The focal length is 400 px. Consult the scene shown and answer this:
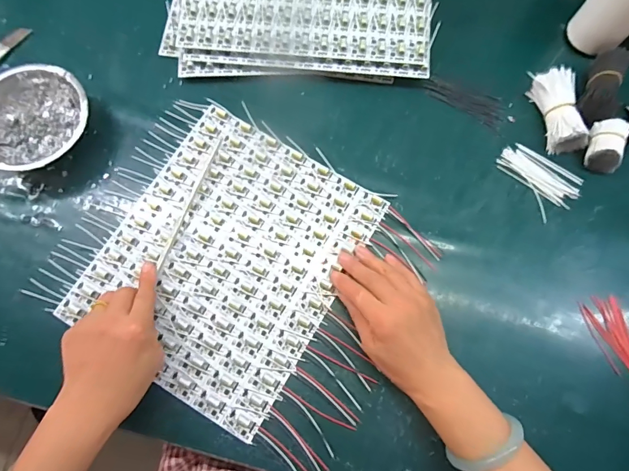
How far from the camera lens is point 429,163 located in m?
0.471

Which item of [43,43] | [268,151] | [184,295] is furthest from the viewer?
[43,43]

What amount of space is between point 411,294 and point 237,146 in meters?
0.261

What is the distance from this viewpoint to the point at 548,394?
39.3cm

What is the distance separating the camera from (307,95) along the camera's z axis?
1.601 ft

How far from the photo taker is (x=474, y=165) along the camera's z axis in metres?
0.470

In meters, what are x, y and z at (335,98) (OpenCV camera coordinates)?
(0.026, -0.166, 0.493)

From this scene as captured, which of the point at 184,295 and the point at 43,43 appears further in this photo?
the point at 43,43

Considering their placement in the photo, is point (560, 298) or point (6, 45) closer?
point (560, 298)

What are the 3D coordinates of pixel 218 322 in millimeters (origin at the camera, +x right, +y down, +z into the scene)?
(-100, 90, 407)

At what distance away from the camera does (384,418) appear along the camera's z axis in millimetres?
381

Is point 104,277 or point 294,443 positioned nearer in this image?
point 294,443

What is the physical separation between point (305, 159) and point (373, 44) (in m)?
0.159

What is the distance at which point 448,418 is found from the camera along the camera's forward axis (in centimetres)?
34.1

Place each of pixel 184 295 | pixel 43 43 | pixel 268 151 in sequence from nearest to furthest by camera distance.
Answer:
1. pixel 184 295
2. pixel 268 151
3. pixel 43 43

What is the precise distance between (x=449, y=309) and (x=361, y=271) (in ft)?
0.336

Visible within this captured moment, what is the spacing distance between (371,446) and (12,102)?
1.806ft

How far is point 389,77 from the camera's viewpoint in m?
0.498

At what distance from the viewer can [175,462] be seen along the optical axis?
1.400 feet

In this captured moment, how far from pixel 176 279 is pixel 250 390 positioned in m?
0.140

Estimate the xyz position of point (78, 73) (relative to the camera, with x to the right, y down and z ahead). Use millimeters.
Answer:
(-291, -199, 499)

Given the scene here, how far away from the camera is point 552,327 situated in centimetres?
41.5

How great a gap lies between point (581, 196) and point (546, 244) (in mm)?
74
